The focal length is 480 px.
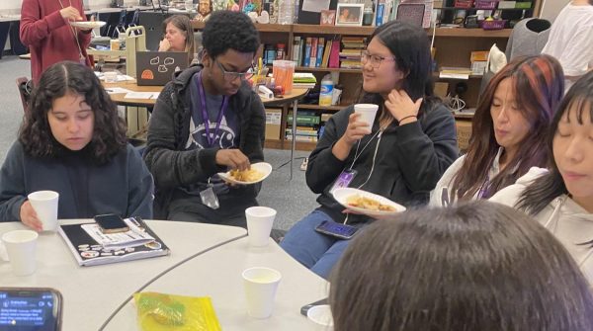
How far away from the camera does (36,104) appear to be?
1.60 meters

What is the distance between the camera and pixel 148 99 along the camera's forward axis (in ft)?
10.3

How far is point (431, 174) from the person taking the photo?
6.12 ft

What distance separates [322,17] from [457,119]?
1.62m

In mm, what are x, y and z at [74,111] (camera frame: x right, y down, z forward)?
(-733, -180, 1597)

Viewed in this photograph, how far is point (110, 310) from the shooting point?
1044mm

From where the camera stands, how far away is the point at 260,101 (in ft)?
7.16

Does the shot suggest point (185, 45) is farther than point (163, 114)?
Yes

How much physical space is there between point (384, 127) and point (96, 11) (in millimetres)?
9765

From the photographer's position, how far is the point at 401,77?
199cm

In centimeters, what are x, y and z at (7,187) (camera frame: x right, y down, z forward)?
(-95, 7, 158)

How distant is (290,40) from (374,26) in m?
0.79

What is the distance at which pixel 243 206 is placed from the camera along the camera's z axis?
2055 millimetres

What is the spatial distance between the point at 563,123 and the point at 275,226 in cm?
222

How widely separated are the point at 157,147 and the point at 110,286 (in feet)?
3.16

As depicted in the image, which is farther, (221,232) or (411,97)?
(411,97)

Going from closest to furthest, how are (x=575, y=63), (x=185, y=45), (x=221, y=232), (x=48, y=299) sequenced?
1. (x=48, y=299)
2. (x=221, y=232)
3. (x=575, y=63)
4. (x=185, y=45)

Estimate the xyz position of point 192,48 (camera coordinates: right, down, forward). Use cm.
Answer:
(-92, -103, 425)

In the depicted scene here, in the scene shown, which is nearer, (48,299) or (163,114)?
(48,299)

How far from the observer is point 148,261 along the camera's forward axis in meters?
1.25

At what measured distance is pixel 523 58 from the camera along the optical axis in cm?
158

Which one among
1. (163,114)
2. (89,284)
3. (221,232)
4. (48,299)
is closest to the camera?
(48,299)

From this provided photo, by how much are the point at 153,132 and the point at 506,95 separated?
1354mm
